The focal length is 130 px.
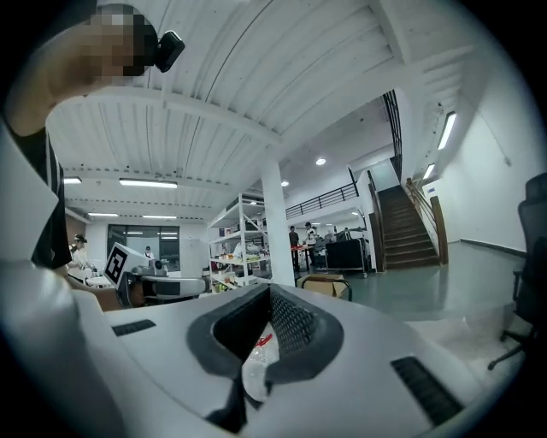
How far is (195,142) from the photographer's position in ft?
5.73

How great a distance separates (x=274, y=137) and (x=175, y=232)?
6.00 meters

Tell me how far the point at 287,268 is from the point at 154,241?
614.6 centimetres

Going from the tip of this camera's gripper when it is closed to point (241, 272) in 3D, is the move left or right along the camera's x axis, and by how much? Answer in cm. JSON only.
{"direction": "left", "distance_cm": 42.5}

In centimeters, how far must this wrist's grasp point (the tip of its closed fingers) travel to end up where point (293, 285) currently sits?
199.3

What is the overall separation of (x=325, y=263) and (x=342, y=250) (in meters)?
1.07

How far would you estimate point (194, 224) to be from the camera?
224.61 inches

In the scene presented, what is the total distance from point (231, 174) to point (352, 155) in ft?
21.84

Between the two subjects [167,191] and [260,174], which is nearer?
[260,174]

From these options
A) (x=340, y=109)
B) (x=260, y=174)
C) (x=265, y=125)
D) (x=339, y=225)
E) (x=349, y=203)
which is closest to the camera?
(x=340, y=109)

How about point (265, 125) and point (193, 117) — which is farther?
point (265, 125)

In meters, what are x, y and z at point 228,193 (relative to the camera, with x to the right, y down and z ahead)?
(-1.149, -0.766, 3.508)

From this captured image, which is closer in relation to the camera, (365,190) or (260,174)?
(260,174)

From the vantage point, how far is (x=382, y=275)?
6.343 feet

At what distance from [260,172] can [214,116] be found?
141.4cm

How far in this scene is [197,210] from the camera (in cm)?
460.6

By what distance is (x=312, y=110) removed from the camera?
1.41 meters

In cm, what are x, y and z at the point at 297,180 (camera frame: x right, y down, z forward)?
(193.1, -283.6, 861.0)

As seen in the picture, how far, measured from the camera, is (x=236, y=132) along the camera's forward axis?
1.73 meters

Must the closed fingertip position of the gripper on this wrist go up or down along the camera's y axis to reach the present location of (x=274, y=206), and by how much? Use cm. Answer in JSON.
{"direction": "up", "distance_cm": 27.8}

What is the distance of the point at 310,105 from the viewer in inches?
53.34

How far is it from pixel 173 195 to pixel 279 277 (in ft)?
12.46

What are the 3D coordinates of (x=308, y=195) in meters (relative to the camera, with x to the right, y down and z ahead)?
(2.693, -1.756, 8.608)

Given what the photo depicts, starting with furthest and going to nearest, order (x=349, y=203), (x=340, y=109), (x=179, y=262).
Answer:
(x=349, y=203) > (x=179, y=262) > (x=340, y=109)

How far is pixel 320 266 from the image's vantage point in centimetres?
356.5

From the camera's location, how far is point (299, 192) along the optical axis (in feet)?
29.84

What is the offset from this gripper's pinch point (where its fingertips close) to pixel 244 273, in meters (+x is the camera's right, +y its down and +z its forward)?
(-0.322, 0.656, 1.545)
